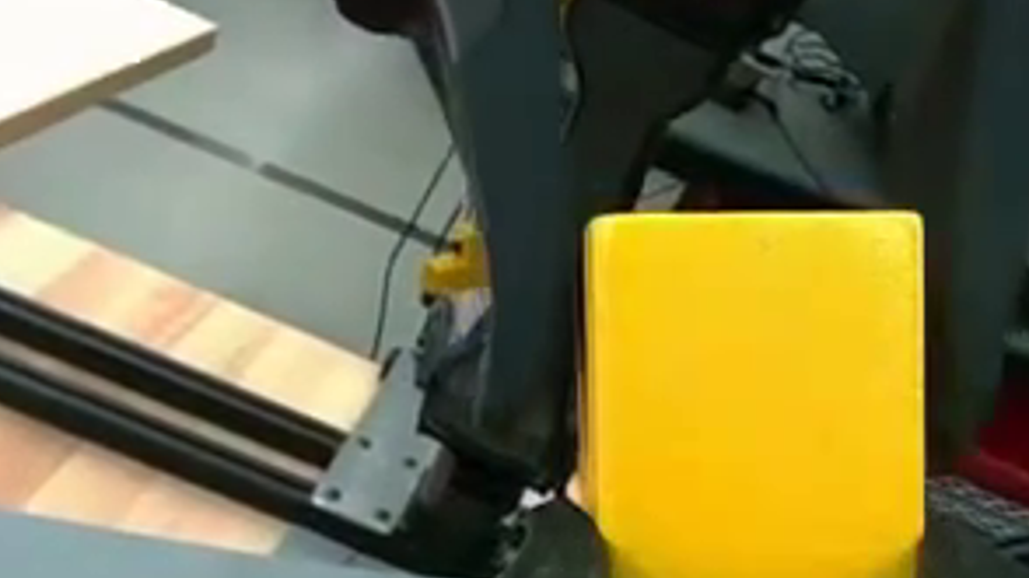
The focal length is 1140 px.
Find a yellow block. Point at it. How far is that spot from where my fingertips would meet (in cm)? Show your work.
Where the fingertips would meet: at (759, 566), depth ≈ 11.0 cm
Yellow block: at (757, 306), depth ≈ 10.1 cm
Forward = object depth - fingertip depth = 10.1 - 11.0 = -0.9 cm
Right of the fingertips ≈ -0.1 cm
Down from the fingertips ≈ -2.5 cm
Straight-line distance = √(forward² + right² + down²) = √((-0.9)² + (-0.1)² + (-2.5)²) = 2.7 cm
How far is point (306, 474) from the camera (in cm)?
68.5
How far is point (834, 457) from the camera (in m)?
0.100
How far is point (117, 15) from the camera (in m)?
1.090
